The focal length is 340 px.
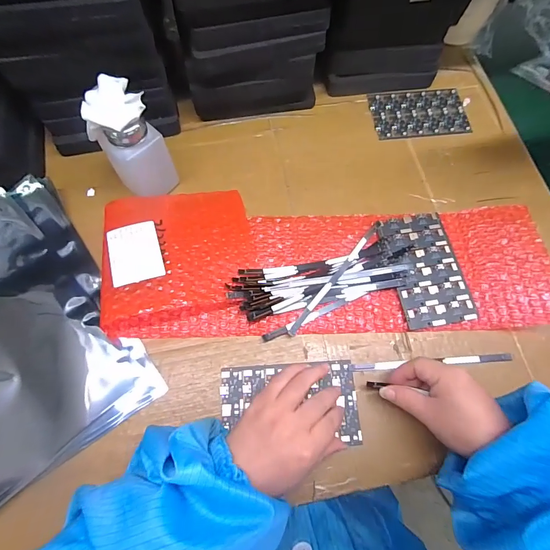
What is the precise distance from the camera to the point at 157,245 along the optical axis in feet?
1.19

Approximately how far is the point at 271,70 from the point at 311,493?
1.485 ft

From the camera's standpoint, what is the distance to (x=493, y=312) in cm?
37.2

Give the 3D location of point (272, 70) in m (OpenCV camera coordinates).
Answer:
(-0.003, -0.243, 0.407)

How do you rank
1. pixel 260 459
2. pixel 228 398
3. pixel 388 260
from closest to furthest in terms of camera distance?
pixel 260 459 < pixel 228 398 < pixel 388 260

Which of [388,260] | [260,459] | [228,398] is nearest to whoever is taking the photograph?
[260,459]

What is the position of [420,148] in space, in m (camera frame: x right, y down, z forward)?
(0.193, -0.168, 0.455)

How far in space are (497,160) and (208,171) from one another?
37.4cm

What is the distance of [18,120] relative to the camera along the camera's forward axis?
407 mm

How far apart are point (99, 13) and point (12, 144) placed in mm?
182

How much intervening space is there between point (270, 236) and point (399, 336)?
0.591 ft

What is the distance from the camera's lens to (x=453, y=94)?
1.615ft

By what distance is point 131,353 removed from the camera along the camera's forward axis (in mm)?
348

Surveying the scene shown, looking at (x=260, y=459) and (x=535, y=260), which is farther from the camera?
(x=535, y=260)

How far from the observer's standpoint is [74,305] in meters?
0.36

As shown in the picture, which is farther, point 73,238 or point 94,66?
point 73,238

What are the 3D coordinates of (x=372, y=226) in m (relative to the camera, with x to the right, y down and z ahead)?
(0.116, -0.057, 0.409)

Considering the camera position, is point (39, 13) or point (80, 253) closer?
point (39, 13)

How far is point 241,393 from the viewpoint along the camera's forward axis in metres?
0.34

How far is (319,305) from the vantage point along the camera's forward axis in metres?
0.37

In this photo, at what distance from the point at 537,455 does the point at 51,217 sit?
1.634ft

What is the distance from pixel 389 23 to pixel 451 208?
9.22 inches

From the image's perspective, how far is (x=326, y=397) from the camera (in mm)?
312
